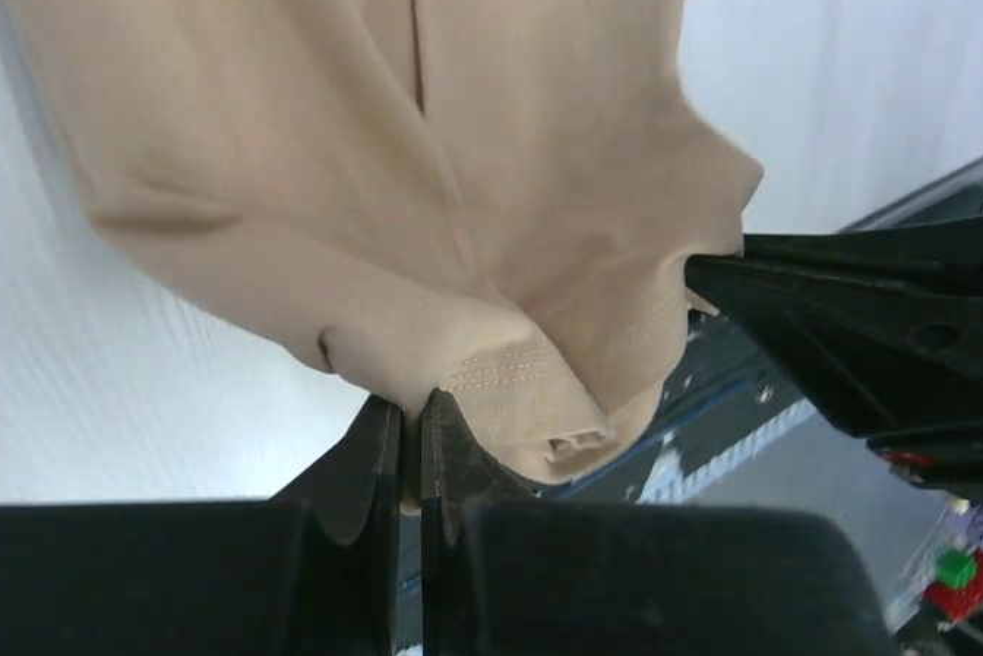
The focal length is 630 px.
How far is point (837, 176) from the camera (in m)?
0.360
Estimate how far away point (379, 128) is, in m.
0.198
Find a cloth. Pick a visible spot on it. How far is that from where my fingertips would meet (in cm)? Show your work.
Where the fingertips would meet: pixel (404, 401), depth ≈ 14.9 cm
Cloth: pixel (398, 157), depth ≈ 20.3 cm
Forward = object depth − fingertip depth = 20.3 − 14.9 = 5.4 cm
Right of the fingertips ≈ -0.3 cm
Down from the fingertips ≈ -7.2 cm
Distance = √(forward² + right² + down²) = √(5.4² + (-0.3)² + (-7.2)²) = 9.0 cm
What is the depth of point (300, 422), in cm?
23.9
